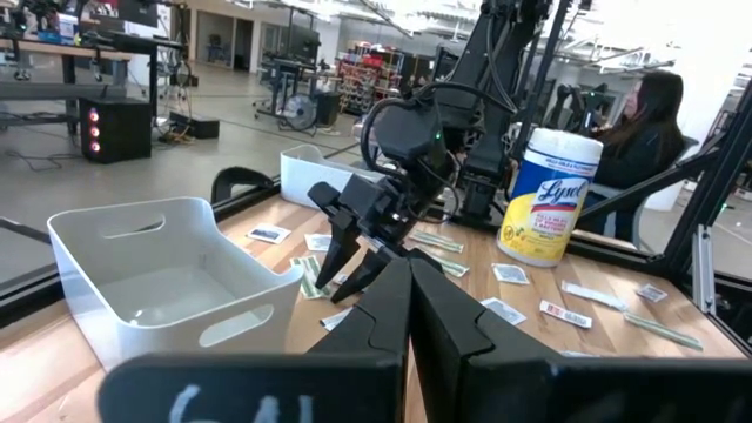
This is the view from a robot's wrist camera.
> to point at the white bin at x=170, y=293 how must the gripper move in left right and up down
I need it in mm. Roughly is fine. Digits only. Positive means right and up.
(-220, -147)
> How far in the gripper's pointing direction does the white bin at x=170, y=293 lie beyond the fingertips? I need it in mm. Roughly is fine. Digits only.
235
